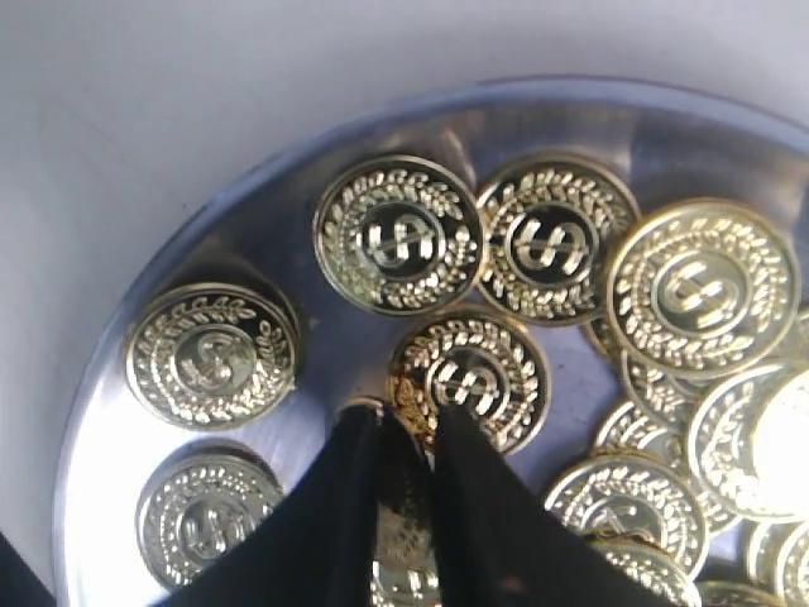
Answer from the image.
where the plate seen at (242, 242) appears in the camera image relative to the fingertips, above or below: above
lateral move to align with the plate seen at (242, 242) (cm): left: 3
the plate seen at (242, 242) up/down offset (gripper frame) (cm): up: 4
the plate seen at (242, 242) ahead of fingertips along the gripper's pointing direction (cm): 1
